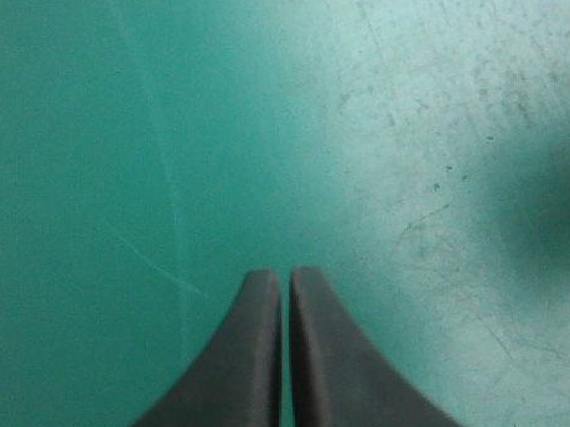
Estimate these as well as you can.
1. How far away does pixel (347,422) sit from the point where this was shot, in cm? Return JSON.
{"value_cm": 7}
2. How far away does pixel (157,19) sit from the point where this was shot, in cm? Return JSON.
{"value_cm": 40}
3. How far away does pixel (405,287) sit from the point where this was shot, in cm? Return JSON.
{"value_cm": 36}
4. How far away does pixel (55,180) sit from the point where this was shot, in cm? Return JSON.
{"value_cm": 39}
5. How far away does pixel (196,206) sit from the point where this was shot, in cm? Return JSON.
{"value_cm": 38}
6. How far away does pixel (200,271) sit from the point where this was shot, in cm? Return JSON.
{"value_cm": 37}
